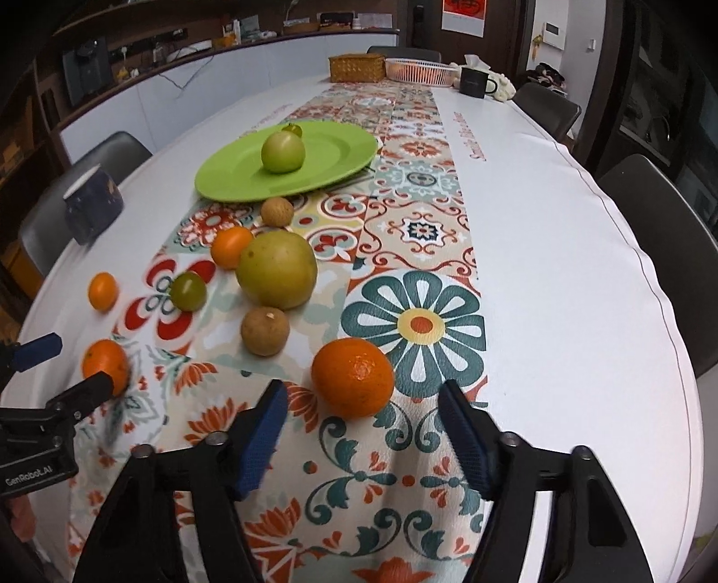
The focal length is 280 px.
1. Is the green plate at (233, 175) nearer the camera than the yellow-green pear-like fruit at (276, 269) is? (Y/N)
N
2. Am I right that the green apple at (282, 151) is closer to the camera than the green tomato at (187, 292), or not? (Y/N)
N
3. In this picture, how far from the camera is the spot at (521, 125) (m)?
about 0.466 metres
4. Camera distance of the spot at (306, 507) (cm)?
about 10.9 centimetres
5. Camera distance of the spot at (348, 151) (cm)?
about 28.4 centimetres
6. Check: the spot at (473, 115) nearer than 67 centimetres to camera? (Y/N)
Y
